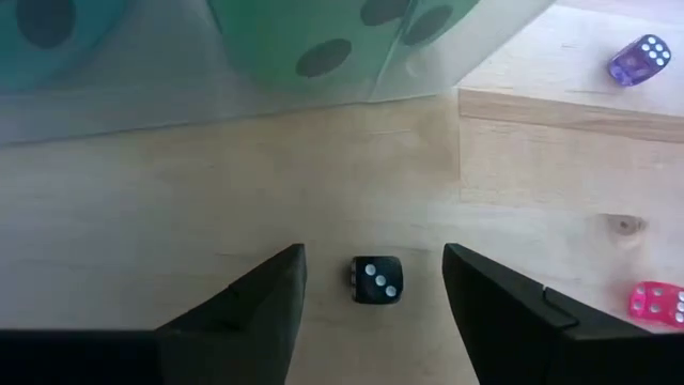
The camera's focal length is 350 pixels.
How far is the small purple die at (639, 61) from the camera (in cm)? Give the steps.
Actual size ≈ 1.5 cm
Edges: (628, 44), (650, 77)
Size in the image = √((650 − 628)² + (77 − 44)²) = 40 px
Depth = focal length × actual size / size in the image = 350 × 1.5 / 40 = 13.1 cm
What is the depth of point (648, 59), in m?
0.13
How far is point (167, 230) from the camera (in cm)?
10.5
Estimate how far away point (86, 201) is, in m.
0.10
